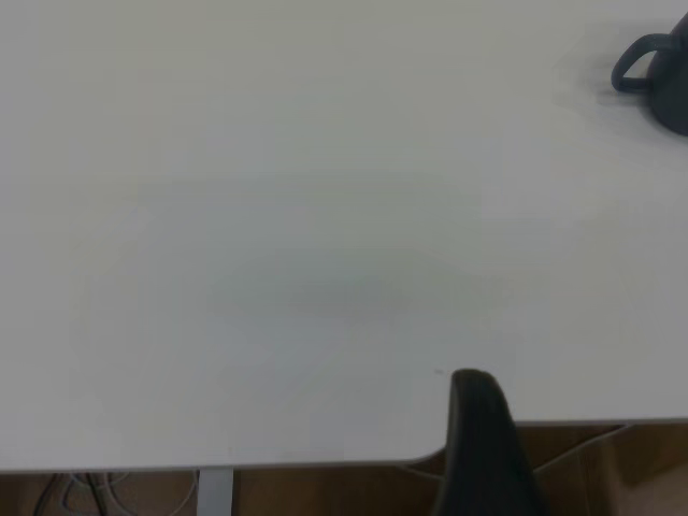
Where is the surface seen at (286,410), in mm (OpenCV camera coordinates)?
(-45, 101, 462)

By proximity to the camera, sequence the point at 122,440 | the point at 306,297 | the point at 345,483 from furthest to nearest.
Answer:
the point at 345,483, the point at 306,297, the point at 122,440

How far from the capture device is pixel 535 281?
50.6 centimetres

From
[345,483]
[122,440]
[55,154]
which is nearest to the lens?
[122,440]

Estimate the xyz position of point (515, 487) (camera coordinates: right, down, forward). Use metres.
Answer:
(0.021, 0.028, 0.085)

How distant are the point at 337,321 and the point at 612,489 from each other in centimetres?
89.1

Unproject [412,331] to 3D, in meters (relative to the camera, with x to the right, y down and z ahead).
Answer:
(0.045, 0.049, 0.487)

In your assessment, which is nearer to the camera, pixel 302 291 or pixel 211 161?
pixel 302 291

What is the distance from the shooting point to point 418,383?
472 millimetres

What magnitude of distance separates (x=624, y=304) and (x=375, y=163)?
0.730 ft

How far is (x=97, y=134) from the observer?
21.71 inches

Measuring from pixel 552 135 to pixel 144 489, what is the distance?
0.94 metres

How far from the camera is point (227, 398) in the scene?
0.46 metres

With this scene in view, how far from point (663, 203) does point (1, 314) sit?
0.52 m

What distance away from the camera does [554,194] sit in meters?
0.54

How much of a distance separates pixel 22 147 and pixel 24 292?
0.428 feet

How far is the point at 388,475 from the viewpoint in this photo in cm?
114.0

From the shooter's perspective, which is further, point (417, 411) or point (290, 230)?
point (290, 230)

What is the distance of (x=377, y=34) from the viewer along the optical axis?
60.3 centimetres

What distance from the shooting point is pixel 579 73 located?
59.1 cm

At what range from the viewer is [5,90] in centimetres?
56.8

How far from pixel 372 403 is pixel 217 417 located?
10.8 cm

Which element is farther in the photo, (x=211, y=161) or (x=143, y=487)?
(x=143, y=487)
